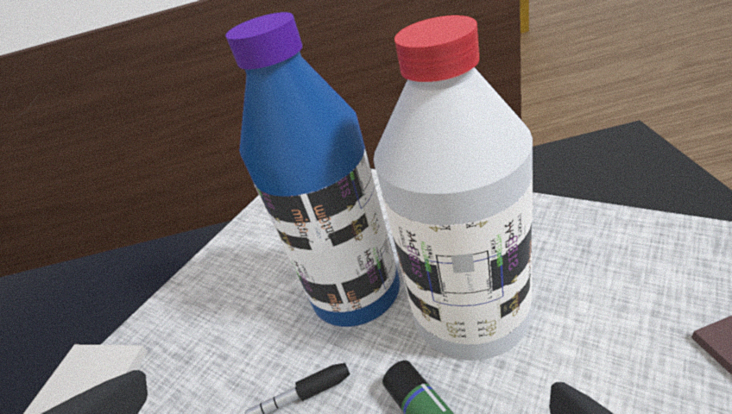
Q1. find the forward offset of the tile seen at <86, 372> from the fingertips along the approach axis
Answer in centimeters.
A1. 15 cm forward.

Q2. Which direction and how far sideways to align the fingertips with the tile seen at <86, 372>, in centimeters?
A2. Around 18 cm to the left.

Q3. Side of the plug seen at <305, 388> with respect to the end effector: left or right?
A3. Left.

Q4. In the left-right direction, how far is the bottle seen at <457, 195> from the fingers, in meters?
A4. Should be 0.04 m to the right.

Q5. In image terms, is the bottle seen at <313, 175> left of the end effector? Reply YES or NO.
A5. YES

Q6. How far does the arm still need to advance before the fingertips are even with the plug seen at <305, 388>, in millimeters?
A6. Around 113 mm to go.

